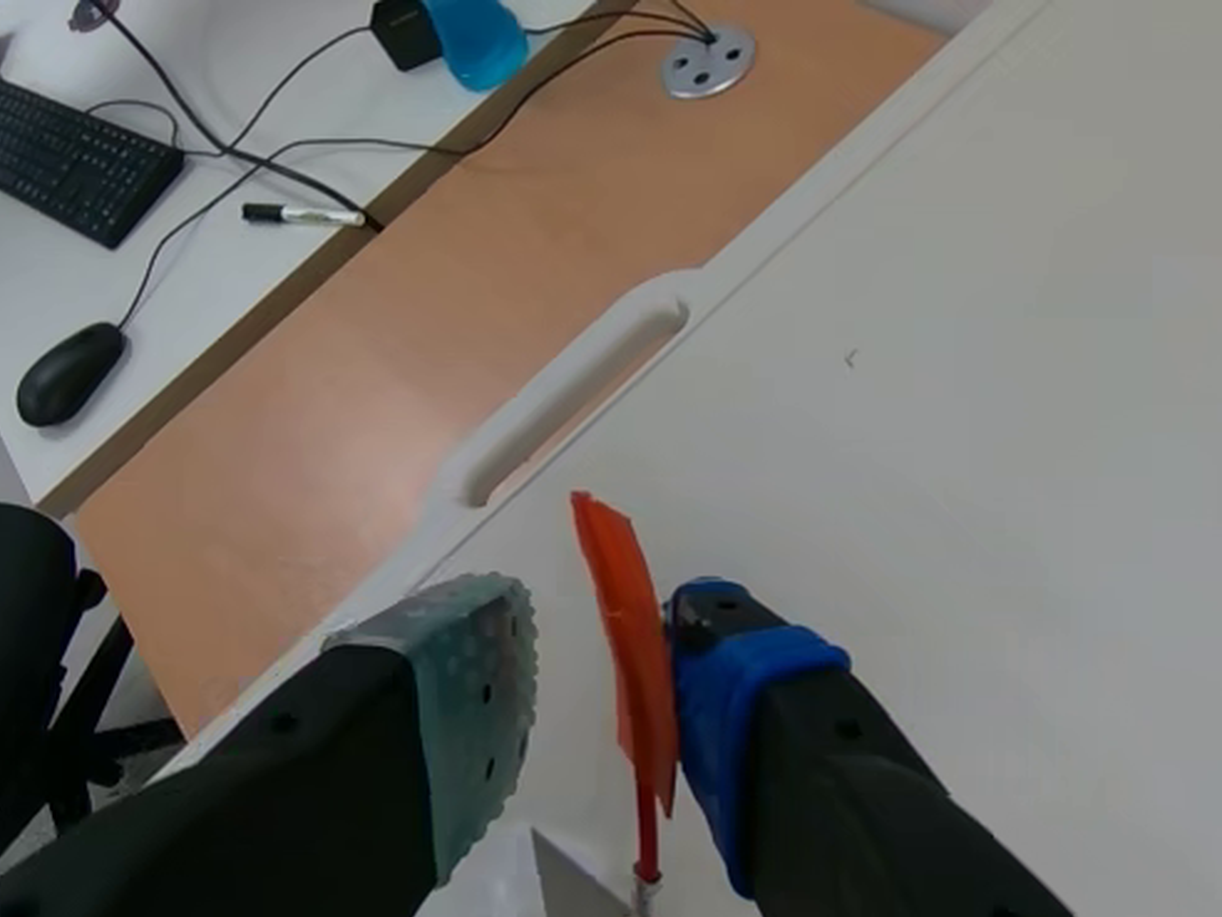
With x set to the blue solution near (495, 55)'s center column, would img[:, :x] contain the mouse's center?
Yes

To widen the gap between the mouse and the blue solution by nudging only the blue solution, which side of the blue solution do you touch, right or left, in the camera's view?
Left

